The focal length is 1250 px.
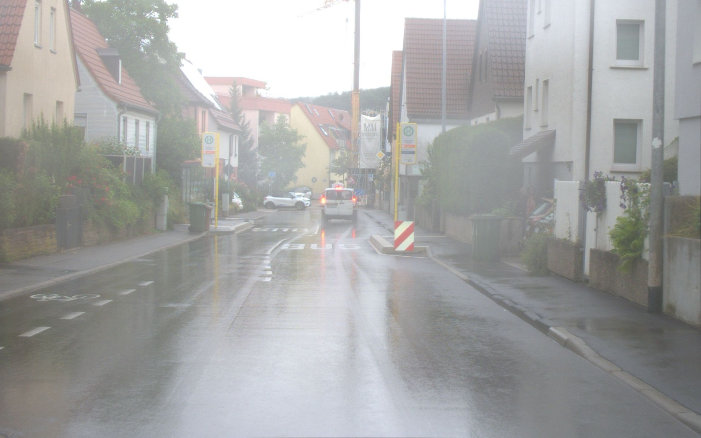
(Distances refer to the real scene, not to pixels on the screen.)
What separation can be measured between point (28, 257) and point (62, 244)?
3226mm

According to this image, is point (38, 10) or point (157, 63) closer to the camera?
point (38, 10)

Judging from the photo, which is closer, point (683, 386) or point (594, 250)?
point (683, 386)

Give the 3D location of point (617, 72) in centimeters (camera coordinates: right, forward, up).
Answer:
(682, 3162, 357)

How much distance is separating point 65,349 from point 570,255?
643 inches

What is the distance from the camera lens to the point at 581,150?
31.9 meters

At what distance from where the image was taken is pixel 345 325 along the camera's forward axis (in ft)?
104

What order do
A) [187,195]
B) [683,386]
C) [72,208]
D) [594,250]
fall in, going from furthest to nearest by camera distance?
[187,195]
[72,208]
[594,250]
[683,386]

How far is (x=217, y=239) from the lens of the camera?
4652 centimetres

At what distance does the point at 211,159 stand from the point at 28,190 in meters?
25.8

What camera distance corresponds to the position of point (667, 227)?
47.3 ft

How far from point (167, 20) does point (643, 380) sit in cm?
5099

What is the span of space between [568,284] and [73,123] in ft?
74.8

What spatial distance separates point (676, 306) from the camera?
47.2 ft

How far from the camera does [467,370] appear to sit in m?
31.5

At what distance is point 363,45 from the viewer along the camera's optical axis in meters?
31.7

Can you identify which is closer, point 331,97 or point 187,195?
point 331,97

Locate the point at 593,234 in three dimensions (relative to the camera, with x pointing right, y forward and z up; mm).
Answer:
(3897, 19864, -311)

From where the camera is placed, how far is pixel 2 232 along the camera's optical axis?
24.6 metres

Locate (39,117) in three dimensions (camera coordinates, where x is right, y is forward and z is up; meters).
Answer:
(-8.57, 34.68, 2.67)

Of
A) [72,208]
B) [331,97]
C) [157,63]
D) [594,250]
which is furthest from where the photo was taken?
[157,63]

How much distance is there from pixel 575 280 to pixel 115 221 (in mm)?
17676

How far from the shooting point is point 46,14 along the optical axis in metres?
35.0
